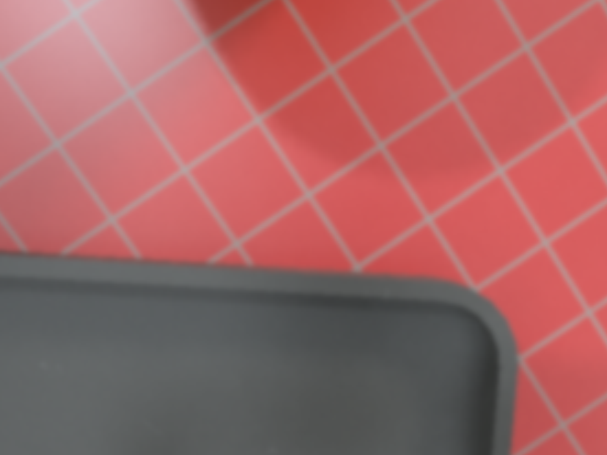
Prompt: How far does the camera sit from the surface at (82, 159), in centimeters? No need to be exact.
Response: 14

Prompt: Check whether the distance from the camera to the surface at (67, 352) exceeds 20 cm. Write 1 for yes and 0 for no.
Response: 0

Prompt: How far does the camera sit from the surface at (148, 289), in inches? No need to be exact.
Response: 5

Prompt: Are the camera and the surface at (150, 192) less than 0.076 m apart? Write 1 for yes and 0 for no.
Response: 0

